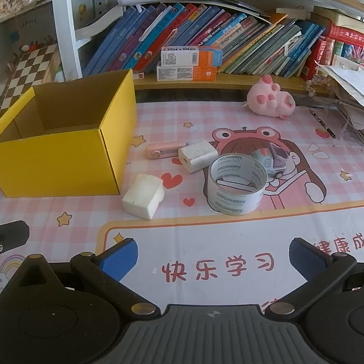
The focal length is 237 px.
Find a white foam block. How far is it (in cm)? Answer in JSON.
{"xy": [143, 196], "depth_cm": 29.6}
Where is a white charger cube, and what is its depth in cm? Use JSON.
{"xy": [197, 155], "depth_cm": 36.5}
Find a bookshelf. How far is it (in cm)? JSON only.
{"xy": [220, 37], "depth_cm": 50.9}
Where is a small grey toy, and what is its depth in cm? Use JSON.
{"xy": [268, 160], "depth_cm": 35.6}
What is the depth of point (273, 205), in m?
0.341
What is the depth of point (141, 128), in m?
0.453
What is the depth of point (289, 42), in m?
0.530
